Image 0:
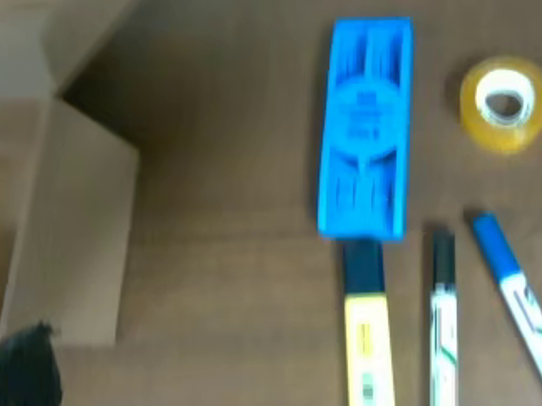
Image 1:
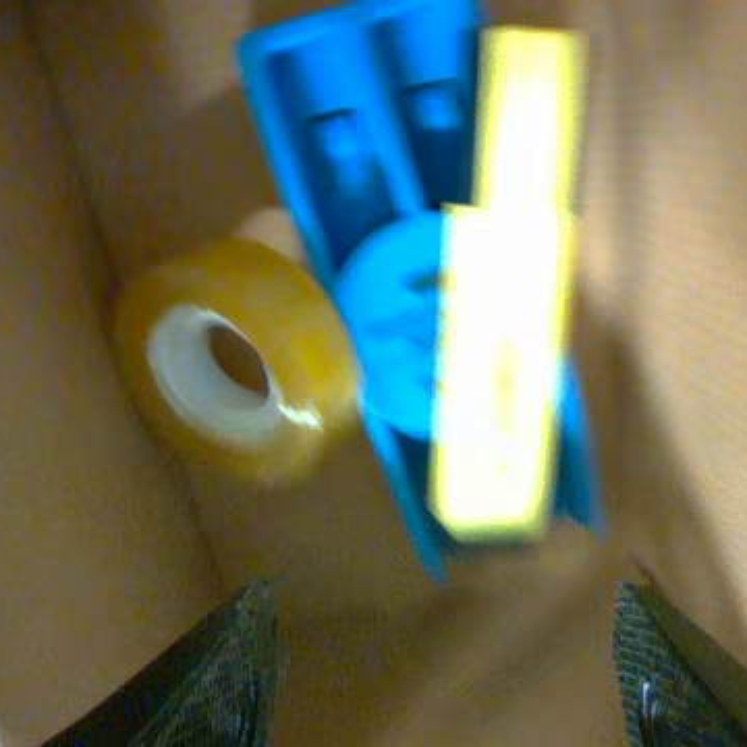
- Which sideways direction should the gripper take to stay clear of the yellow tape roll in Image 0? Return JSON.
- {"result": "left"}
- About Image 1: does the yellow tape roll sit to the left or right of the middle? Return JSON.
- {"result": "left"}
